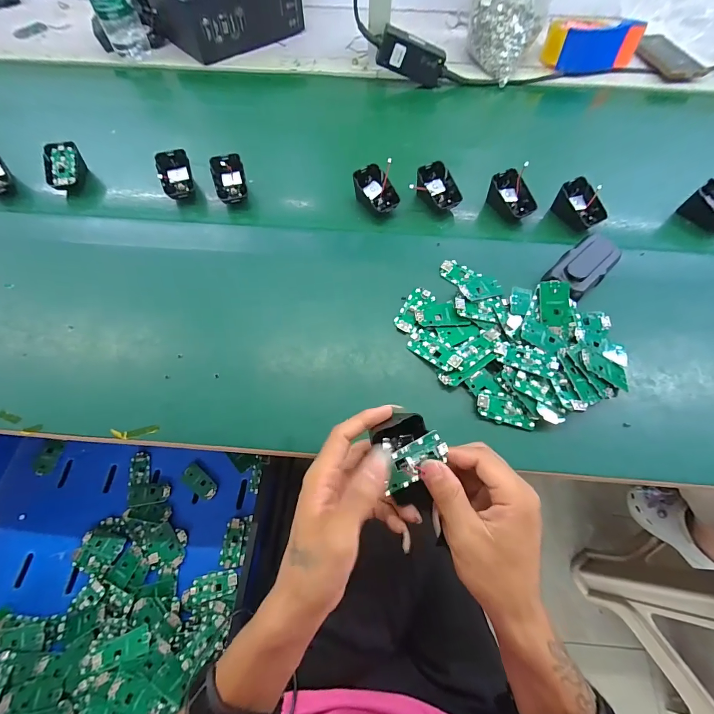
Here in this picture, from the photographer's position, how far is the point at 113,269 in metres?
0.445

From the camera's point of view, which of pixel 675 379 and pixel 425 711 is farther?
pixel 675 379

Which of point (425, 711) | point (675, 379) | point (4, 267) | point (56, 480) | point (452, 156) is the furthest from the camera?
point (452, 156)

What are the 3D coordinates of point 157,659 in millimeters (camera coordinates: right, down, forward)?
(-249, 378, 436)

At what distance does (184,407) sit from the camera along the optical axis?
0.375 m

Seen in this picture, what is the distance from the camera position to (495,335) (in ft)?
1.306

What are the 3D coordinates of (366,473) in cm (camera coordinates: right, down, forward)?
(0.7, 7.8, 23.2)

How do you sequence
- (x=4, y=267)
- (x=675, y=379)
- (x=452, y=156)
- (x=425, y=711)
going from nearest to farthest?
(x=425, y=711), (x=675, y=379), (x=4, y=267), (x=452, y=156)

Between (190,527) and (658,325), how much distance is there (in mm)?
697

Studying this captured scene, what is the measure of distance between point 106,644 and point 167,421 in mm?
338

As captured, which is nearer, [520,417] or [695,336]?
[520,417]

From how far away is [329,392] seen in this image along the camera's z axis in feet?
1.235

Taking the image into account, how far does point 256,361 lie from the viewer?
399mm

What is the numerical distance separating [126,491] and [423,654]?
0.484 m

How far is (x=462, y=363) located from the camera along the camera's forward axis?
1.258ft

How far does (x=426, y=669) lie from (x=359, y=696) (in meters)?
0.079

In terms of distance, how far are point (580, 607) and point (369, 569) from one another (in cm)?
85.1

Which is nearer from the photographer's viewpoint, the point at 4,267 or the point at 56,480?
the point at 4,267

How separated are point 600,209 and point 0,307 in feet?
2.553

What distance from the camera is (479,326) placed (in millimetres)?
407

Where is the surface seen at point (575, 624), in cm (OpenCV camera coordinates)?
(53.9, 65.8, 85.9)

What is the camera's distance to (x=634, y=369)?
1.296 ft

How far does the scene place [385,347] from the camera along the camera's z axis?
0.404m
